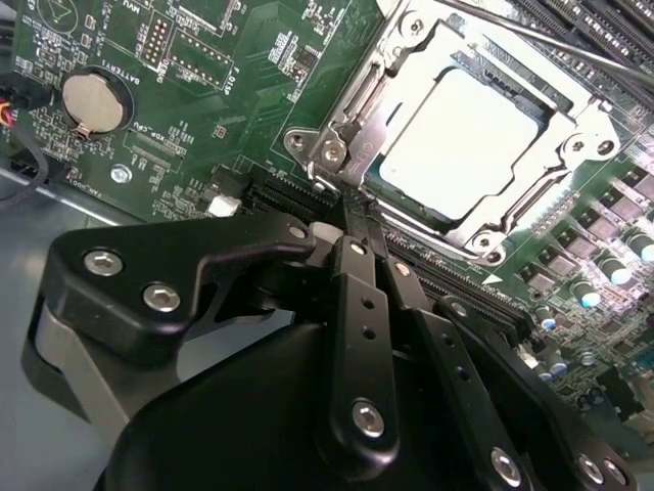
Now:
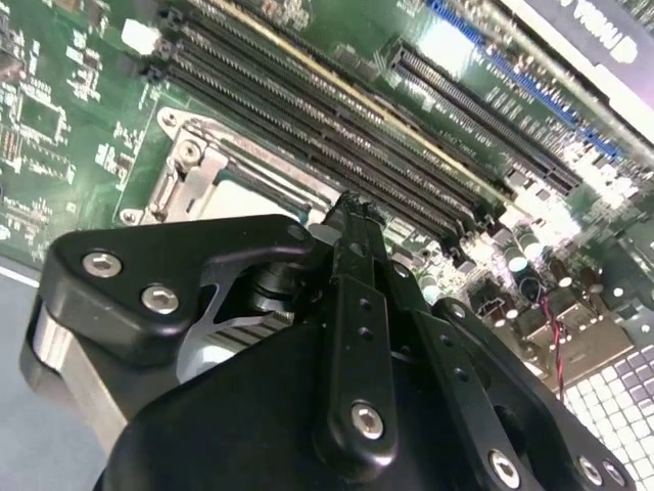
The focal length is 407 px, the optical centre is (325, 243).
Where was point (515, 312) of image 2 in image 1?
out of view
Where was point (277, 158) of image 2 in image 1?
[522, 39]
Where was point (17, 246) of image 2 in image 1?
[137, 193]
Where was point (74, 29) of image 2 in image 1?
out of view
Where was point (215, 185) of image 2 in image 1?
[436, 81]
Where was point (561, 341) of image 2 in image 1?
out of view
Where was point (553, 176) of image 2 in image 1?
out of view
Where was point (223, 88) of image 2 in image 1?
out of view
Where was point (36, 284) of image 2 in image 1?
hidden
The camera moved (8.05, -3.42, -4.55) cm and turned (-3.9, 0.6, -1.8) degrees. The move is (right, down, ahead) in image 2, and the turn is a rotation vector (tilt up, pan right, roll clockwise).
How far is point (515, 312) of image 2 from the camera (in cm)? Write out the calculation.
Match in image 1: out of view, so can't triangulate
Estimated depth ≈ 19.7 cm
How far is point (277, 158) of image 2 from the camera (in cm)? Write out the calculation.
Match in image 1: (522, 39)
Lens distortion: small
Corrected for the turn = (522, 39) rotated by (3.9, -0.6, 1.8) degrees = (531, 11)
Disparity in x = 531 − 277 = 254 px
Pixels from centre = 531 − 325 = 206 px
Depth = (focal length × move right − pixels from centre × move ahead) ÷ disparity = (407 × 8.05 − 206 × (-4.55)) ÷ 254 = (3276.35 − (-937.3)) ÷ 254 = 4213.65 ÷ 254 = 16.6 cm
